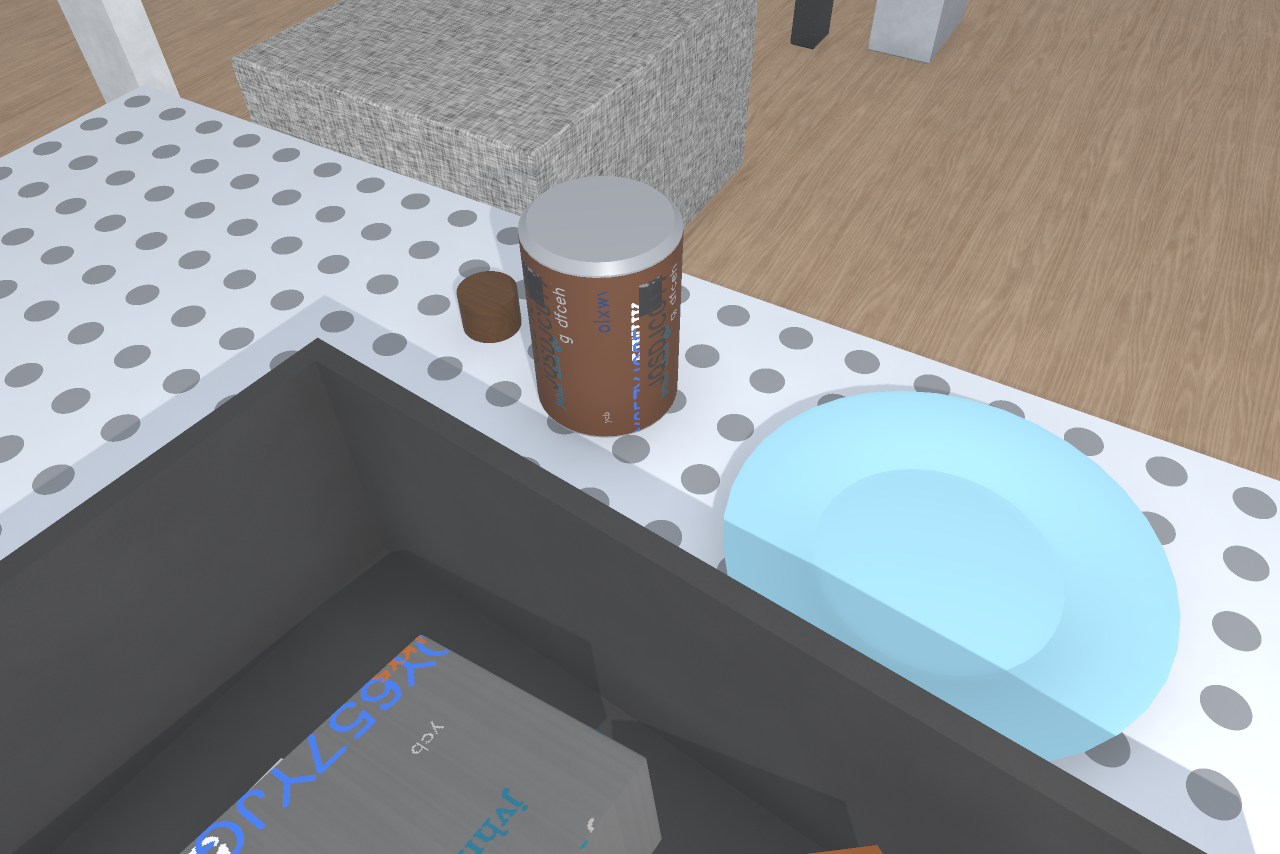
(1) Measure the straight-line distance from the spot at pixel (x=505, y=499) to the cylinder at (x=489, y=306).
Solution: 214 millimeters
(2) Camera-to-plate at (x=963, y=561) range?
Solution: 399 millimeters
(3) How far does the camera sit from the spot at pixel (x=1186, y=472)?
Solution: 438 millimeters
